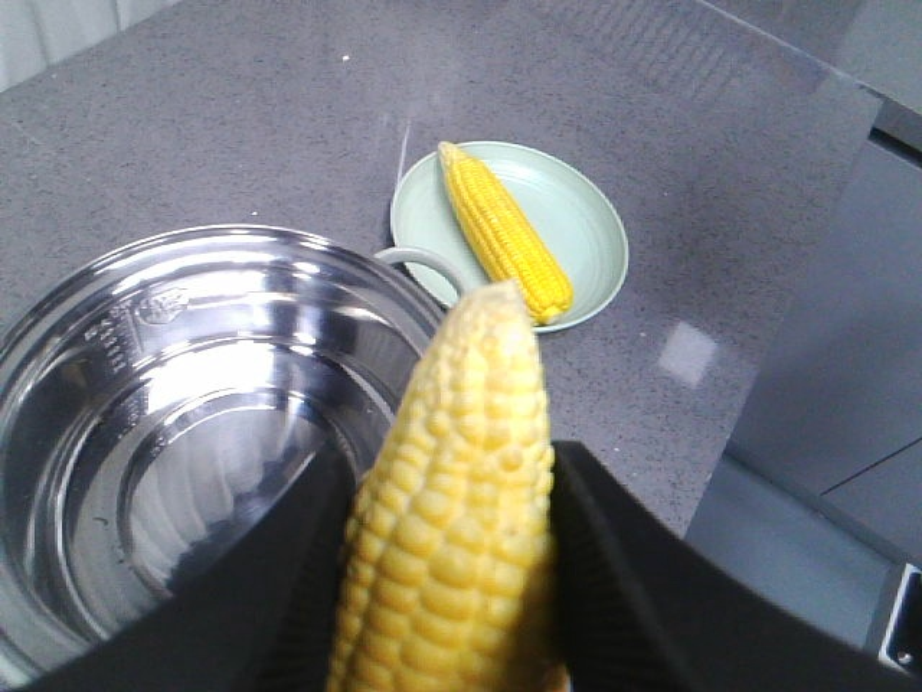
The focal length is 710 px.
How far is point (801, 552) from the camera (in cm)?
142.7
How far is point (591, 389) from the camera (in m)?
0.54
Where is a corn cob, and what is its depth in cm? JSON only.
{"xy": [447, 611], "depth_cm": 9.8}
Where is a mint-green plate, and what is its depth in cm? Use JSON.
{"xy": [568, 209], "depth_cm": 62.5}
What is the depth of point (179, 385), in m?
0.42
